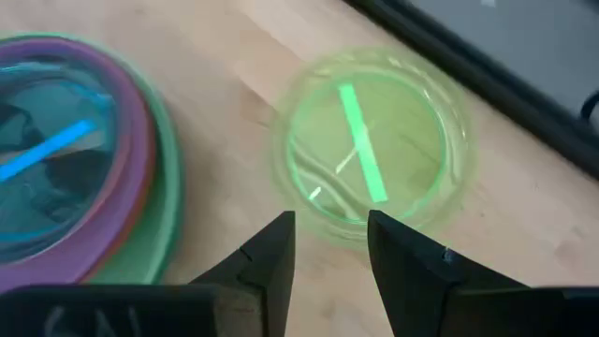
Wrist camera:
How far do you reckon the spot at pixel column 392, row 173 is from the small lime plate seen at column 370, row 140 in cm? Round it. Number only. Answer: 3
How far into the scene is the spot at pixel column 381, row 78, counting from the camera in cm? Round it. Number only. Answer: 25
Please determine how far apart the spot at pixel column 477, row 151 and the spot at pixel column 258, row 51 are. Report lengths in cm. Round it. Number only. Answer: 20
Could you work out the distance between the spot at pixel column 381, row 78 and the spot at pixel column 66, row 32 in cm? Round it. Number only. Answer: 29
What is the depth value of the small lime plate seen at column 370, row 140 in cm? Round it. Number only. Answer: 24
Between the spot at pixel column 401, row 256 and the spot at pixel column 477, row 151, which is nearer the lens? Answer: spot at pixel column 401, row 256
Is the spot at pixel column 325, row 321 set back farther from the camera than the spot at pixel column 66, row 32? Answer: No
